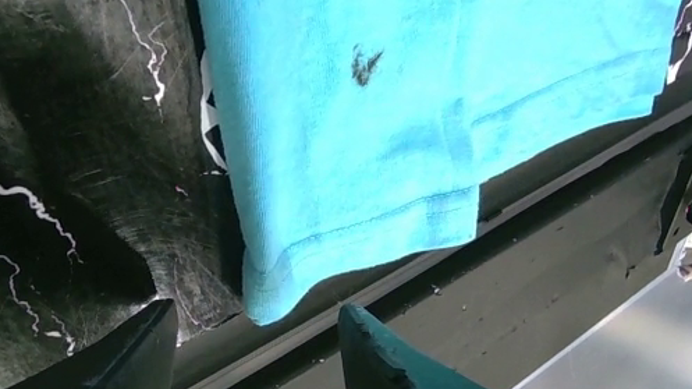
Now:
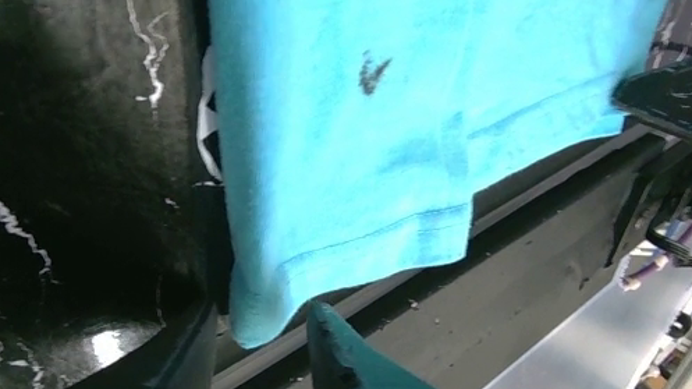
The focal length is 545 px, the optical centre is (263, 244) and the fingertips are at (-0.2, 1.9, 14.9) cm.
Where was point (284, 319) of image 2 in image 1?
[296, 298]
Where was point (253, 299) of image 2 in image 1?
[260, 277]
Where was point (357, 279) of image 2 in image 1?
[366, 261]
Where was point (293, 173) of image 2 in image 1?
[291, 160]
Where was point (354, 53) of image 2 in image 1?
[344, 48]
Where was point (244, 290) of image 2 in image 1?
[252, 270]
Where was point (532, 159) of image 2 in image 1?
[549, 143]
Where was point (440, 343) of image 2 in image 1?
[470, 330]
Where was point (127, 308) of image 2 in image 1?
[148, 287]
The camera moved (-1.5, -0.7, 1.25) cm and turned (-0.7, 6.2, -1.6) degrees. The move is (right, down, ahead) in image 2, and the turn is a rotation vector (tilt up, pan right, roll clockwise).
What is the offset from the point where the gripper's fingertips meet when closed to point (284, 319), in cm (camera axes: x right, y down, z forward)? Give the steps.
Match in image 1: (296, 298)
Lens distortion: small
Without the rotation = (296, 298) rotated by (0.7, -6.2, 1.6) degrees = (236, 291)
Shift in x = 236 - 284 = -48 px
Pixels from centre = 236 - 263 = -27 px
Depth = (focal length * move right - pixels from centre * move ahead) / shift = (545 * (-1.5) - (-27) * 1.25) / (-48) = (-817.5 - (-33.75)) / (-48) = -783.75 / (-48) = 16.3 cm
Right of the camera = (x - centre x) * depth / focal length = (284 - 263) * 16.3 / 545 = 0.6 cm
Down from the camera = (y - centre y) * depth / focal length = (319 - 244) * 16.3 / 545 = 2.2 cm
Offset = (right, down, depth) - fingertips = (0.6, 2.2, 16.3) - (-0.2, 1.9, 14.9) = (0.8, 0.3, 1.4) cm
Is that point where the fingertips would close? maybe
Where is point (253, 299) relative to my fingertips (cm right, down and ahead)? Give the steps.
Match in image 1: (260, 277)
Lens distortion: small
Without the rotation = (260, 277) rotated by (0.7, -6.2, 1.6) degrees = (200, 270)
Shift in x = 200 - 253 = -53 px
Pixels from centre = 200 - 263 = -63 px
Depth = (focal length * move right - pixels from centre * move ahead) / shift = (545 * (-1.5) - (-63) * 1.25) / (-53) = (-817.5 - (-78.75)) / (-53) = -738.75 / (-53) = 13.9 cm
Right of the camera = (x - centre x) * depth / focal length = (253 - 263) * 13.9 / 545 = -0.3 cm
Down from the camera = (y - centre y) * depth / focal length = (299 - 244) * 13.9 / 545 = 1.4 cm
Offset = (right, down, depth) - fingertips = (-0.3, 1.4, 13.9) - (-0.2, 1.9, 14.9) = (-0.1, -0.5, -1.0) cm
Is that point where the fingertips would close? maybe
